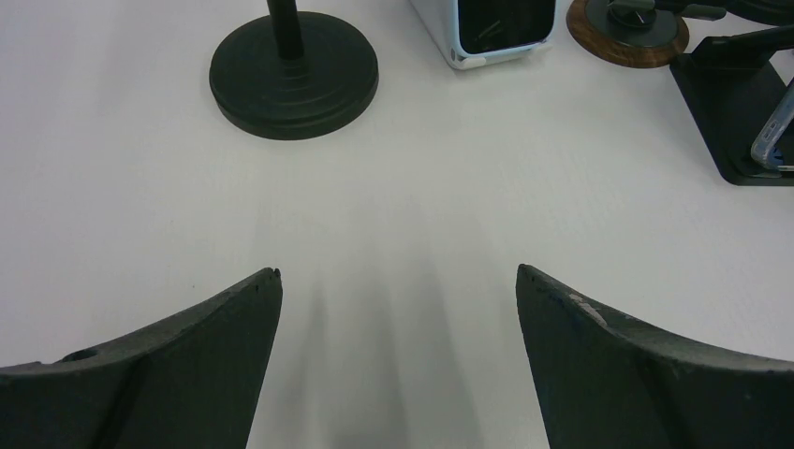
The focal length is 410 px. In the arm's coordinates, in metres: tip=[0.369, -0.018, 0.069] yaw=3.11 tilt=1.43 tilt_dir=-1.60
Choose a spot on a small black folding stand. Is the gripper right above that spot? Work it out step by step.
Small black folding stand: pixel (731, 86)
Where the gripper would land: (399, 326)
Offset right in the picture ≈ 0.229 m
Offset up in the picture ≈ 0.162 m
Picture right, in the arm's axes = (cos(yaw), sin(yaw)) = (cos(3.11), sin(3.11)) = (-1.000, 0.032)
Picture up, in the arm's axes = (-sin(yaw), cos(yaw)) = (-0.032, -1.000)
Move = offset right * picture right + offset up * picture up = 0.229 * (-1.000, 0.032) + 0.162 * (-0.032, -1.000) = (-0.234, -0.155) m
Goal = tip + move = (0.369, -0.018) + (-0.234, -0.155) = (0.135, -0.173) m
Length of the move = sqrt((-0.234)^2 + (-0.155)^2) = 0.281 m
Lined up (within 0.02 m)? 0.281 >= 0.02, so no
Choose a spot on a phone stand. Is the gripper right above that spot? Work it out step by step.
Phone stand: pixel (293, 69)
Where the gripper would land: (399, 326)
Offset right in the picture ≈ -0.069 m
Offset up in the picture ≈ 0.160 m
Picture right, in the arm's axes = (cos(yaw), sin(yaw)) = (cos(3.11), sin(3.11)) = (-1.000, 0.032)
Picture up, in the arm's axes = (-sin(yaw), cos(yaw)) = (-0.032, -1.000)
Move = offset right * picture right + offset up * picture up = -0.069 * (-1.000, 0.032) + 0.160 * (-0.032, -1.000) = (0.064, -0.162) m
Goal = tip + move = (0.369, -0.018) + (0.064, -0.162) = (0.433, -0.180) m
Length of the move = sqrt(0.064^2 + (-0.162)^2) = 0.174 m
Lined up (within 0.02 m)? 0.174 >= 0.02, so no
